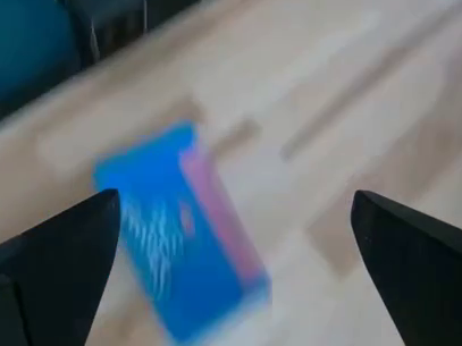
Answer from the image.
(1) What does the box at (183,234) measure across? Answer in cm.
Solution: 4.0 cm.
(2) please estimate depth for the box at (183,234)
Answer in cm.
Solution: 13.1 cm.
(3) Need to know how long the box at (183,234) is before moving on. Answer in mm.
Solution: 69 mm.
